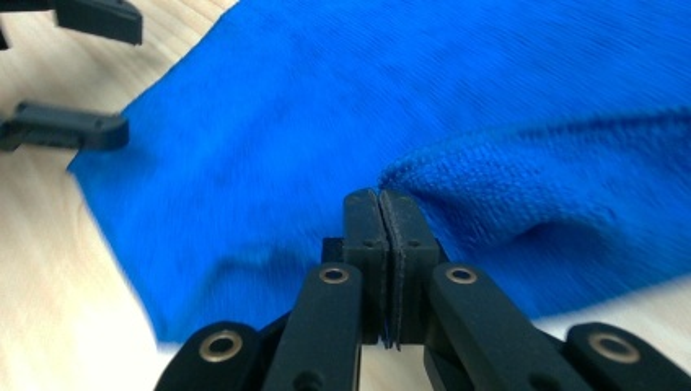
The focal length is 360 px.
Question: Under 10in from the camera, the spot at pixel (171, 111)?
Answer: yes

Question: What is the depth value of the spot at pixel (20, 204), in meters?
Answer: Depth: 0.199m.

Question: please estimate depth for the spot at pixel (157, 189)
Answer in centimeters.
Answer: Close to 17.7cm.

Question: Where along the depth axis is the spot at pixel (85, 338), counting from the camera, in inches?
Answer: 6.3in or so.

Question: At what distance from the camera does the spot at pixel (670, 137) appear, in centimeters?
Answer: That's 10.8cm.

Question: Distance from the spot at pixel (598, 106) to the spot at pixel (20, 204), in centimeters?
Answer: About 29.1cm apart.

